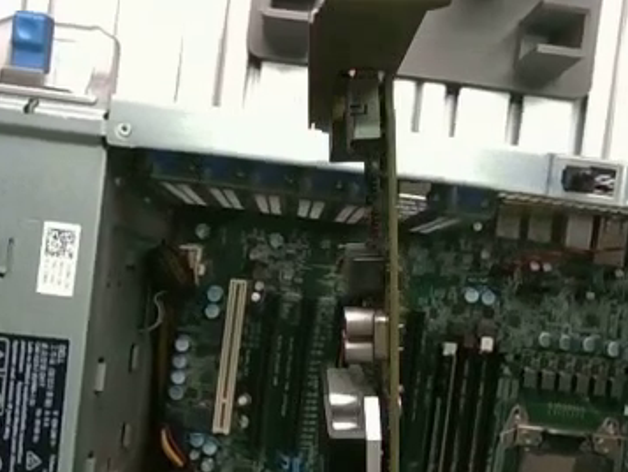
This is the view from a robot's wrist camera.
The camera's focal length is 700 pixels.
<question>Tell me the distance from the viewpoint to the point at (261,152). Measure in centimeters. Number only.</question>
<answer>24.8</answer>
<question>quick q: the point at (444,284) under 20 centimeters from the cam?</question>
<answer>no</answer>
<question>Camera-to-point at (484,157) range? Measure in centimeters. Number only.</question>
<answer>25.2</answer>
